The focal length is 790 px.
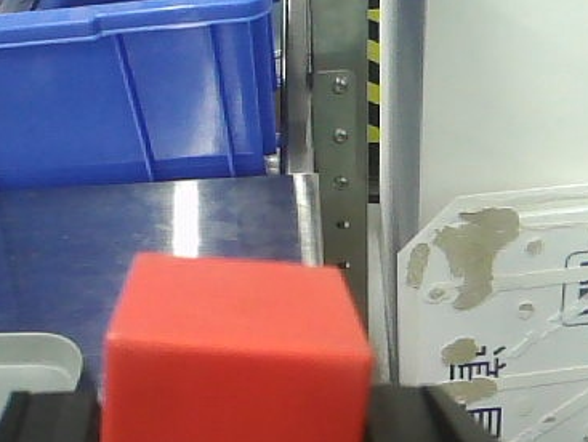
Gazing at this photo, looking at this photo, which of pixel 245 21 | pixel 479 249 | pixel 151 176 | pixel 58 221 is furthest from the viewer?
pixel 479 249

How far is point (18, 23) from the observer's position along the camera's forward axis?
524 millimetres

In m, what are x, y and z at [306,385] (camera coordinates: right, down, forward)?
(0.001, 0.020, 0.096)

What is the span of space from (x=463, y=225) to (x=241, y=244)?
15.86 inches

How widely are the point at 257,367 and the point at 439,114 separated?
2.509 ft

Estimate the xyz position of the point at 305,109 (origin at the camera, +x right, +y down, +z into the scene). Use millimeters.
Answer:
(9, -98, 700)

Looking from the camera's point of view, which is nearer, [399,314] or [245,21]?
[245,21]

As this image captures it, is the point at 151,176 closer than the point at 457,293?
Yes

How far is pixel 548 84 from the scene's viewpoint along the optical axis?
2.650 ft

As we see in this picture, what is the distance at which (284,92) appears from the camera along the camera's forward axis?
709 mm

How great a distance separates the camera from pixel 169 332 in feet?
0.30

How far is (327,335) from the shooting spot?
9.8 centimetres

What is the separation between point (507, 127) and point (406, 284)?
19.8 cm

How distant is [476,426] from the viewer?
101 mm

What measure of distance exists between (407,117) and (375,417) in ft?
2.67

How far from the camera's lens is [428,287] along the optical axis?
2.930 feet

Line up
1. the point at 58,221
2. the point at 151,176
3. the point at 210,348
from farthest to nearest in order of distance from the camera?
the point at 151,176 > the point at 58,221 > the point at 210,348

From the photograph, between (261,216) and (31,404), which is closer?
(31,404)

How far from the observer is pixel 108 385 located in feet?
0.31

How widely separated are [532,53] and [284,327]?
2.466 feet

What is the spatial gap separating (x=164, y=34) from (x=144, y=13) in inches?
0.91

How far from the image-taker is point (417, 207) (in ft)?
2.93

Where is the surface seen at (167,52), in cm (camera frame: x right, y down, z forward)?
(-8.8, -11.8, 54.7)
